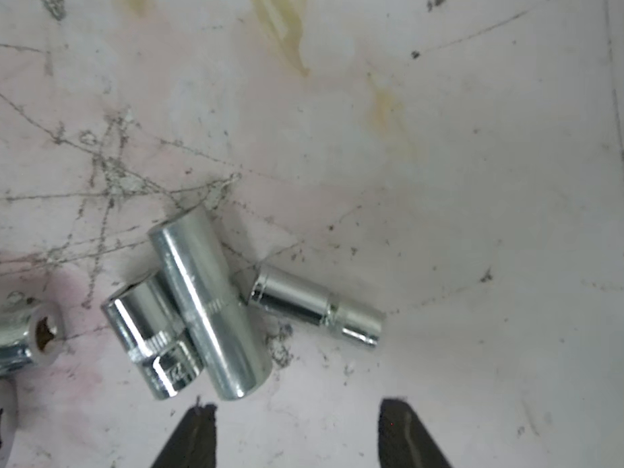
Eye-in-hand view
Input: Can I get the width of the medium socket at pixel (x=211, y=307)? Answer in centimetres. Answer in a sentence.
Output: The span of the medium socket at pixel (x=211, y=307) from edge to edge is 1.6 cm.
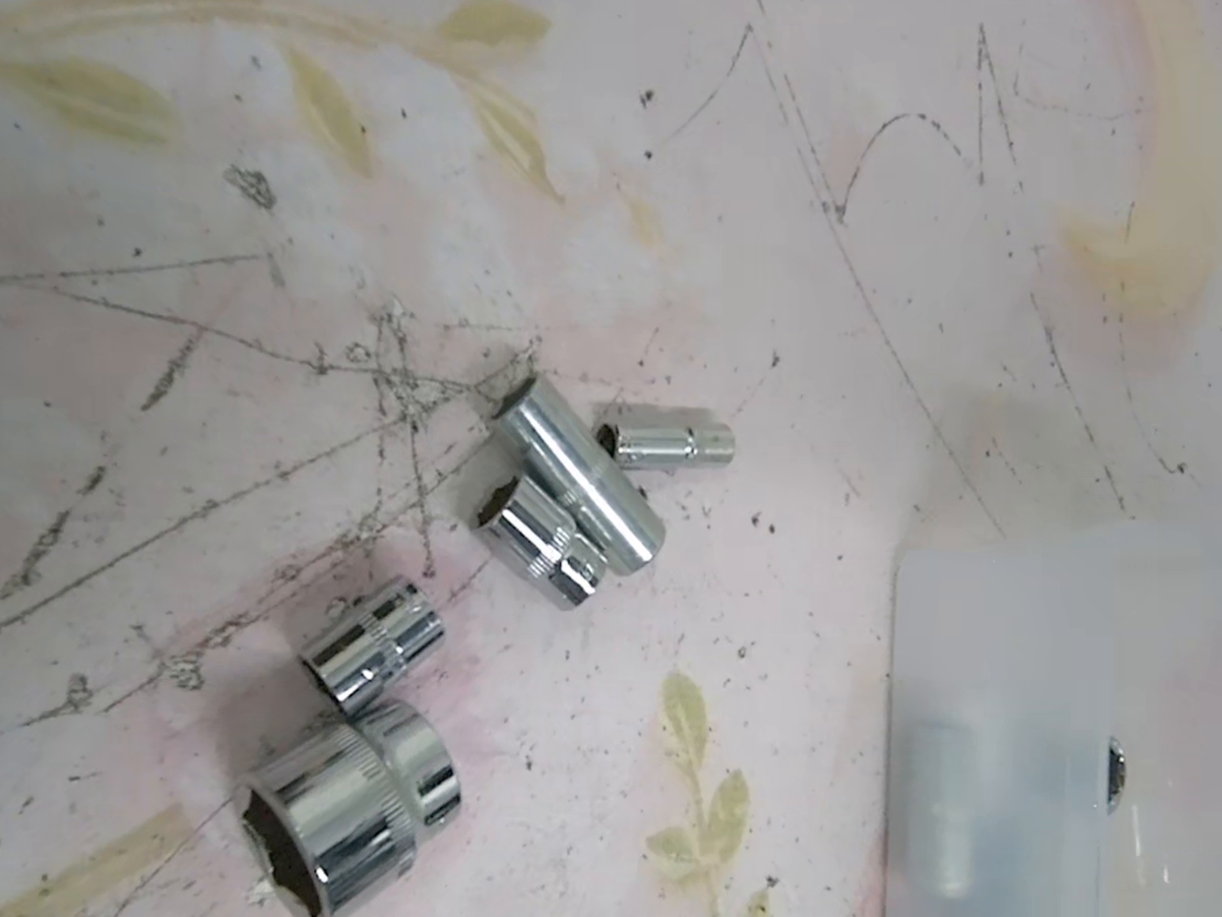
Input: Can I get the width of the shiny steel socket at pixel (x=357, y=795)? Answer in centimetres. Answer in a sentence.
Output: The span of the shiny steel socket at pixel (x=357, y=795) from edge to edge is 3.8 cm.
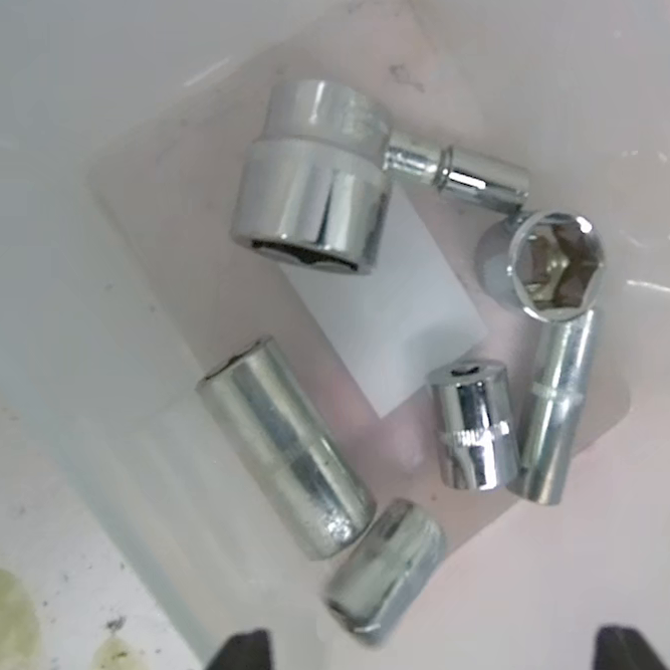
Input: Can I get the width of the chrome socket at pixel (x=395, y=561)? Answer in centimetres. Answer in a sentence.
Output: The span of the chrome socket at pixel (x=395, y=561) from edge to edge is 1.8 cm.
